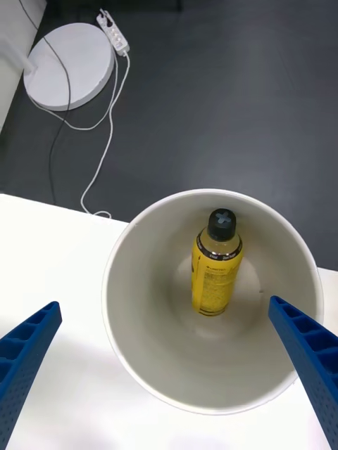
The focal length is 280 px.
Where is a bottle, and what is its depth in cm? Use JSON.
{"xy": [217, 255], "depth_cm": 31.7}
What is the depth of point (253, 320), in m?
0.438
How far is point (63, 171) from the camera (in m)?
1.486
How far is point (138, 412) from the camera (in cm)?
46.4
